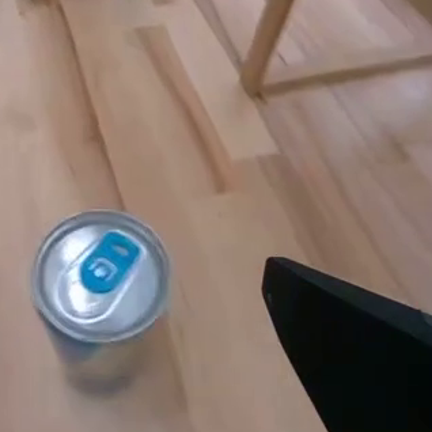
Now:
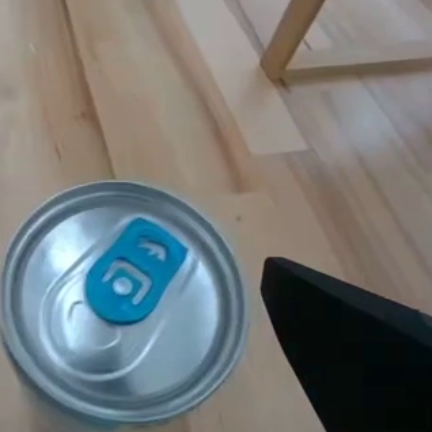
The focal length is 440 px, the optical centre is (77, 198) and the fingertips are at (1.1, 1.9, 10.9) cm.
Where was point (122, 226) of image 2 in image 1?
[102, 237]
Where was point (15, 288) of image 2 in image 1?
[41, 274]
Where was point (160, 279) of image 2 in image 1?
[123, 267]
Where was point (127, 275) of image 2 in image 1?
[103, 266]
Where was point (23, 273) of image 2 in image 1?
[45, 266]
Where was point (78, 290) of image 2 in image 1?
[75, 274]
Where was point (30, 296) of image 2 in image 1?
[49, 278]
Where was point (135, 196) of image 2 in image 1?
[111, 218]
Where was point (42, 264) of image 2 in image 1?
[56, 260]
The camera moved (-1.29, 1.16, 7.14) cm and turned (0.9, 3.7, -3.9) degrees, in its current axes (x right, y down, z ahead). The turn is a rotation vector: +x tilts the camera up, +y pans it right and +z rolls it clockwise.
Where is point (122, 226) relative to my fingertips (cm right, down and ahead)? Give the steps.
Same point in image 1: (102, 237)
Lens distortion: small
With the camera's turn undone = (102, 237) rotated by (-0.9, -3.7, 3.9) degrees = (71, 245)
Parallax in x = 71 - 122 = -51 px
Pixels from centre = 71 - 77 = -6 px
Depth = (focal length * move right - pixels from centre * move ahead) / parallax = (440 * (-1.29) - (-6) * 7.14) / (-51) = (-567.6 - (-42.84)) / (-51) = -524.76 / (-51) = 10.3 cm
Right of the camera = (x - centre x) * depth / focal length = (122 - 77) * 10.3 / 440 = 1.1 cm
Down from the camera = (y - centre y) * depth / focal length = (226 - 198) * 10.3 / 440 = 0.7 cm
Offset = (right, down, depth) - fingertips = (1.1, 0.7, 10.3) - (1.1, 1.9, 10.9) = (0.0, -1.2, -0.6) cm
Between the fingers? maybe
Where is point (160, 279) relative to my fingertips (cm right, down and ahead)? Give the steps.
Same point in image 1: (123, 267)
Lens distortion: small
With the camera's turn undone = (123, 267) rotated by (-0.9, -3.7, 3.9) degrees = (90, 276)
Parallax in x = 90 - 160 = -70 px
Pixels from centre = 90 - 77 = 13 px
Depth = (focal length * move right - pixels from centre * move ahead) / parallax = (440 * (-1.29) - 13 * 7.14) / (-70) = (-567.6 - 92.82) / (-70) = -660.42 / (-70) = 9.4 cm
Right of the camera = (x - centre x) * depth / focal length = (160 - 77) * 9.4 / 440 = 1.8 cm
Down from the camera = (y - centre y) * depth / focal length = (279 - 198) * 9.4 / 440 = 1.7 cm
Offset = (right, down, depth) - fingertips = (1.8, 1.7, 9.4) - (1.1, 1.9, 10.9) = (0.7, -0.2, -1.5) cm
Between the fingers? yes
